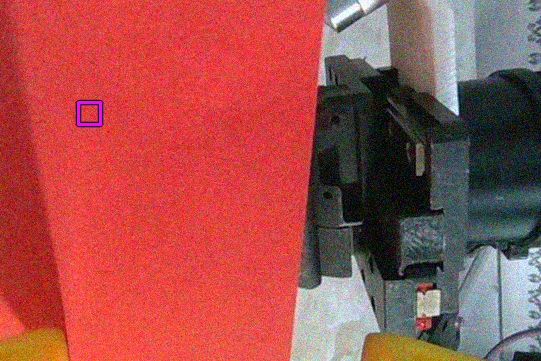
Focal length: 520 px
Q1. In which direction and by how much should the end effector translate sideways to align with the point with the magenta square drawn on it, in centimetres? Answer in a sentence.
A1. It's 1.9 cm to the left.

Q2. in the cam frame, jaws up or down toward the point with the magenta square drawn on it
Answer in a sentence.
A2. Go up.

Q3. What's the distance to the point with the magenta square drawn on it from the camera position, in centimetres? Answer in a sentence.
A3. I'd say 7.9 cm.

